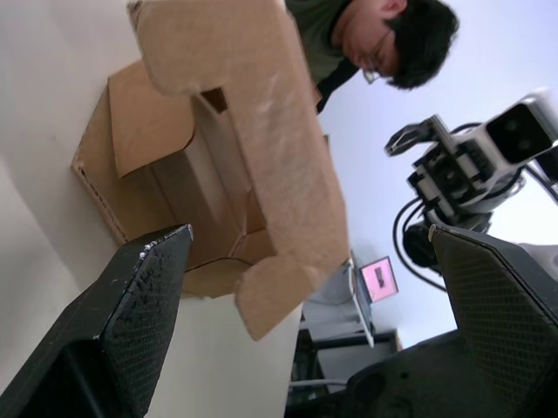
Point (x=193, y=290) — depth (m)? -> 0.145 meters
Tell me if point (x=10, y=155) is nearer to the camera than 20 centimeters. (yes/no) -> Yes
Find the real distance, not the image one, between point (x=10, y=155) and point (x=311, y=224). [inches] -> 3.4 inches
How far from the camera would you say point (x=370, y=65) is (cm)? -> 88.0 centimeters
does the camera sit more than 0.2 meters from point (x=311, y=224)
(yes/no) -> No
